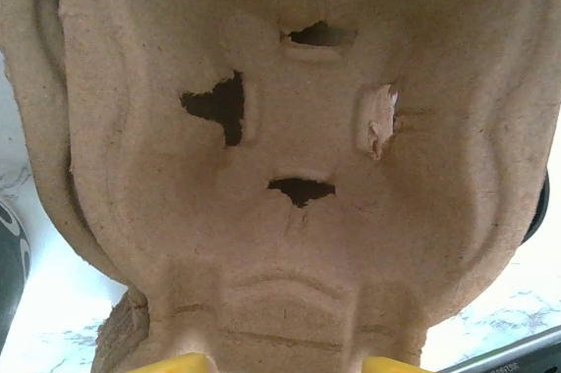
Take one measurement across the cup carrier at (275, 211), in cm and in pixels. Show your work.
Actual size: about 11.5 cm
Opposite edges: (46, 211), (533, 211)
Apparent size = 533 - 46 = 487 px
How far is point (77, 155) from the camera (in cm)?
8.9
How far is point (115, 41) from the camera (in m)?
0.09
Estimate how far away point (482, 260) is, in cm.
8.8
